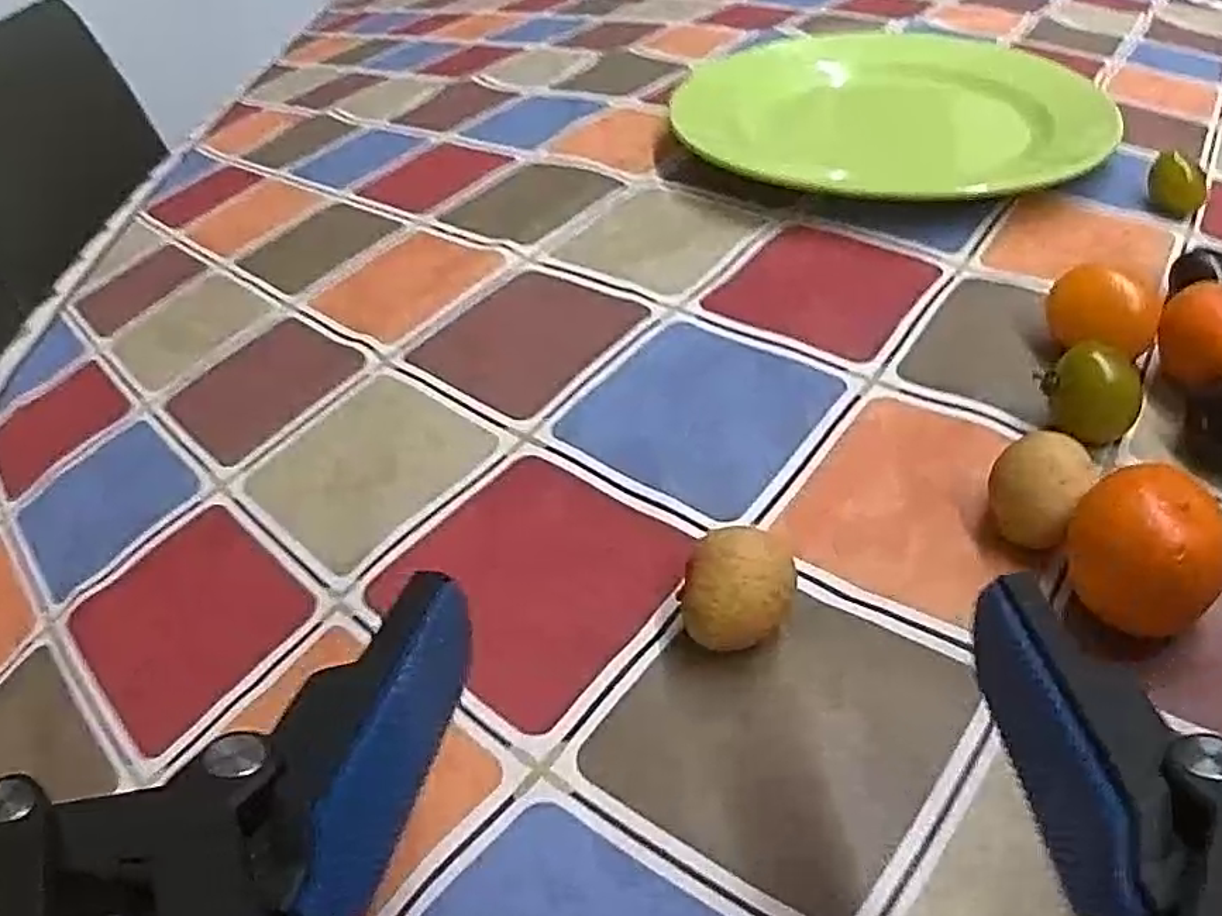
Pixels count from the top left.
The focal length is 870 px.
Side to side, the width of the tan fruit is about 2.5 centimeters.
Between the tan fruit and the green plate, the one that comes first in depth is the tan fruit.
